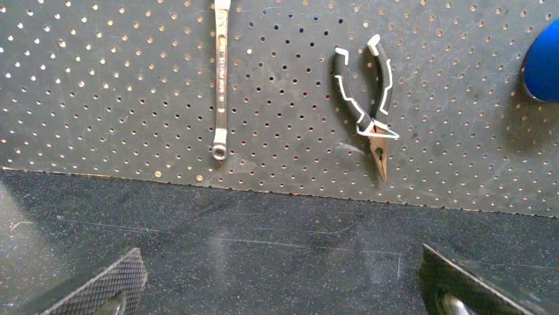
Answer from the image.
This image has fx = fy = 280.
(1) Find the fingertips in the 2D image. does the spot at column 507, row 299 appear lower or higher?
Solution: Lower.
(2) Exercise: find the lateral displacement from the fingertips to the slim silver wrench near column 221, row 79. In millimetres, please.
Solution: Left by 70 mm.
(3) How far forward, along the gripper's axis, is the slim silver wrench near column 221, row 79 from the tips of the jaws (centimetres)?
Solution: 22.8 cm.
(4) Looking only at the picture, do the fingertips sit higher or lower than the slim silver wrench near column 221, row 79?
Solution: Lower.
